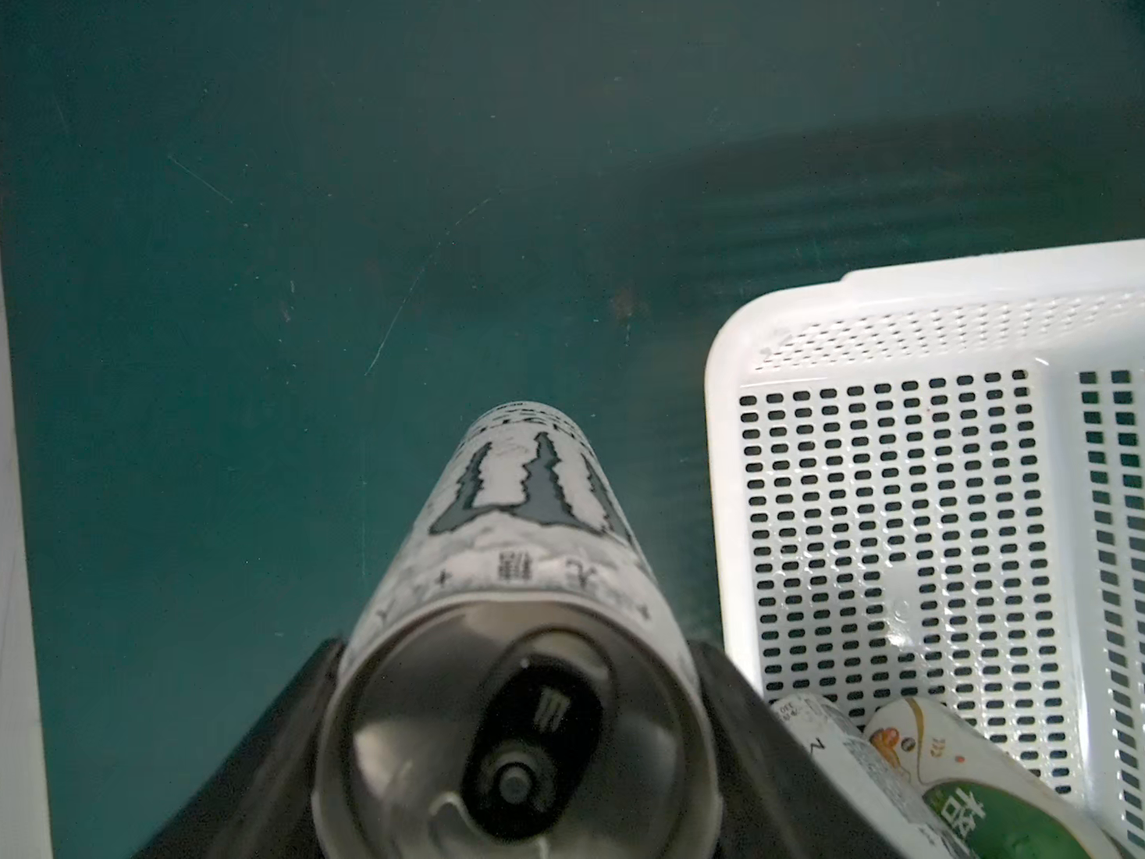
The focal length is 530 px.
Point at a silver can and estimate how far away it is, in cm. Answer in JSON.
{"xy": [514, 733], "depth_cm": 7.3}
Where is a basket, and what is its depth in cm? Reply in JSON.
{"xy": [993, 434], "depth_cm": 30.6}
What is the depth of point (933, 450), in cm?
30.9
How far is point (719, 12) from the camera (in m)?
0.32
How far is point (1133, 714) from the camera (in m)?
0.28
